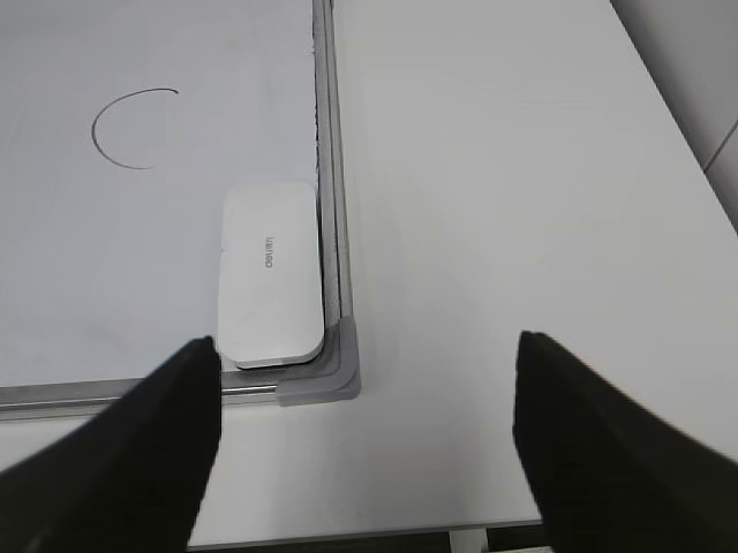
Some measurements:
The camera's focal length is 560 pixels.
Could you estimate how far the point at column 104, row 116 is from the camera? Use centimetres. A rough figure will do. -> 46 centimetres or so.
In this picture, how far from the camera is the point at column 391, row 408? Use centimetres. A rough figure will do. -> 32 centimetres, roughly.
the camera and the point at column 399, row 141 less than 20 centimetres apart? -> No
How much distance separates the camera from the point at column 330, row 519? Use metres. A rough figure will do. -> It's roughly 0.29 metres from the lens.
